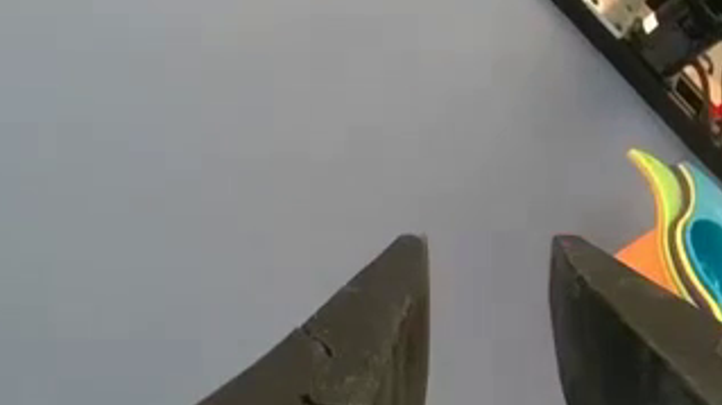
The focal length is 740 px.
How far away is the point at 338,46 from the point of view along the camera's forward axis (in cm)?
42.8

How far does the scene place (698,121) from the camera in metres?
0.621

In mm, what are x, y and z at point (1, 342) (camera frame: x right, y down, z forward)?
(-117, 45, 255)

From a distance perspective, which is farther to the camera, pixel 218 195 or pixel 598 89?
pixel 598 89

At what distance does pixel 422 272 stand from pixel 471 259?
31.1 cm

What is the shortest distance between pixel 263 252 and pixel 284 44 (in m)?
0.131

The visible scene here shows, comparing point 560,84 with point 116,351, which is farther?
point 560,84

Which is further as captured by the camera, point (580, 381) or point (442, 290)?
point (442, 290)

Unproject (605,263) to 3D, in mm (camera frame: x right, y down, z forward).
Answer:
(31, 8, 93)

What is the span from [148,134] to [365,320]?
26.7 centimetres

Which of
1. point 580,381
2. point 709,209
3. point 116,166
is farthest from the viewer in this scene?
point 709,209

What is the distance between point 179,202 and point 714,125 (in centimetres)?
50.3

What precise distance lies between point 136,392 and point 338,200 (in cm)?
13.6

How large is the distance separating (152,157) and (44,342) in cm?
9.1

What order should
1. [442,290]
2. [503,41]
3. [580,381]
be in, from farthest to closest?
[503,41]
[442,290]
[580,381]

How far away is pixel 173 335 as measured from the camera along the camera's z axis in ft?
0.942

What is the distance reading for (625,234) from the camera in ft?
1.639

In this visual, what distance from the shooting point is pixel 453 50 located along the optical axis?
1.618 feet

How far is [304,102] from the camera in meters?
0.388

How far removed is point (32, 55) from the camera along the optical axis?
31.3 centimetres

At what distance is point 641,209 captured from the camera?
1.740ft

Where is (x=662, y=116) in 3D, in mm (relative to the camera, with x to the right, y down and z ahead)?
(268, -76, 628)

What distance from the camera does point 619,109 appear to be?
23.27 inches
